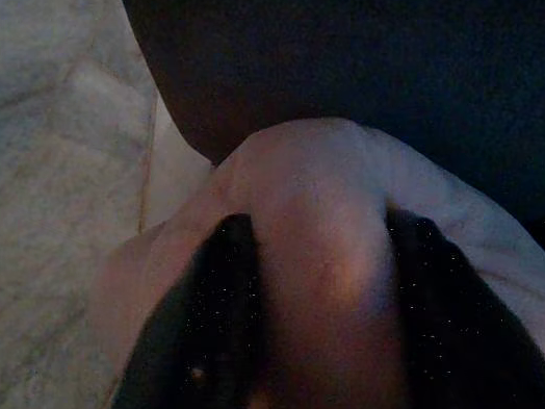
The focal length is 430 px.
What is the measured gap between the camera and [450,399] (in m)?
0.06

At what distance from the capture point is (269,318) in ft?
0.26

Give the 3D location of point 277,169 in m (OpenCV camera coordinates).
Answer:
(0.001, -0.008, 0.096)

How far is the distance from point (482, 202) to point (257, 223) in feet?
0.25

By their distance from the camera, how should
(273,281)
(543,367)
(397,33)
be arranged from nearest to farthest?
(543,367)
(273,281)
(397,33)

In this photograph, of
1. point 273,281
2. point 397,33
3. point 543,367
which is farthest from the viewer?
point 397,33

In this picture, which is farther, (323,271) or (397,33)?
(397,33)

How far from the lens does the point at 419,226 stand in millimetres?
83

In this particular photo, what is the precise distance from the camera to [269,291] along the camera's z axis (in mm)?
80

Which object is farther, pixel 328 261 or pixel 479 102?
pixel 479 102

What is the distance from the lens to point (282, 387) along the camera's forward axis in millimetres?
73

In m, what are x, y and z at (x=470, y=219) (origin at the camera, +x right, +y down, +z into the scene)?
(0.058, 0.004, 0.120)

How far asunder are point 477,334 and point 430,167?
0.07 metres

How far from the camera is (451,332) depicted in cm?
6.3

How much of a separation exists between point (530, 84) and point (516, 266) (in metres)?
0.05

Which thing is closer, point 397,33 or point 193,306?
point 193,306

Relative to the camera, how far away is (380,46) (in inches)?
4.23

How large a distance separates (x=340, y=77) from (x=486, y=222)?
0.198 feet

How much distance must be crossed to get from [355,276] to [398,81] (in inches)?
2.49

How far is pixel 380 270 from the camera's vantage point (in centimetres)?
7.4

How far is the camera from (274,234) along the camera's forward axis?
0.09m

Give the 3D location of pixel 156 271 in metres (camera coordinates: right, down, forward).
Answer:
(-0.034, 0.019, 0.123)
